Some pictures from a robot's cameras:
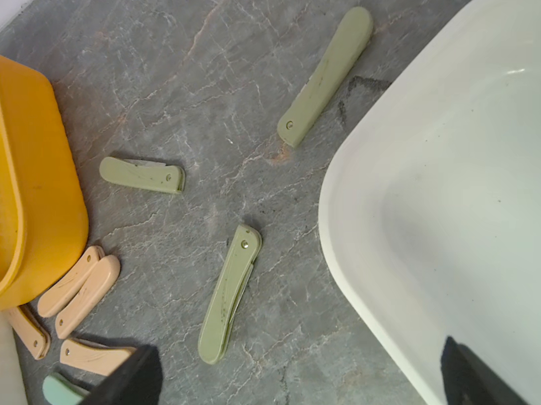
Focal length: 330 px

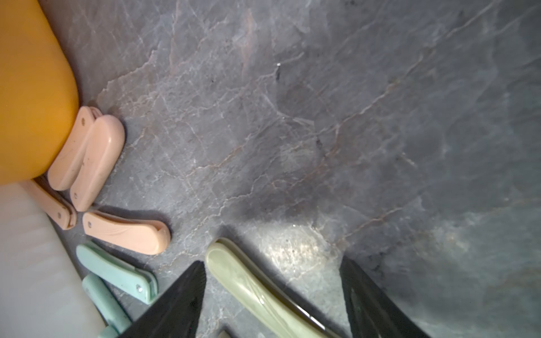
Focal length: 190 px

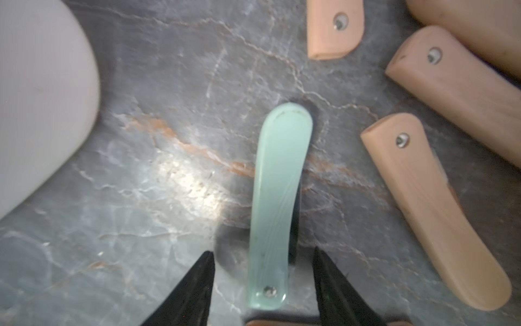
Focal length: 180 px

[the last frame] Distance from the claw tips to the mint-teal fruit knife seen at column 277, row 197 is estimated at 4 cm.
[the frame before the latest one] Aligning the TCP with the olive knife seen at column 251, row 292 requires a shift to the left.
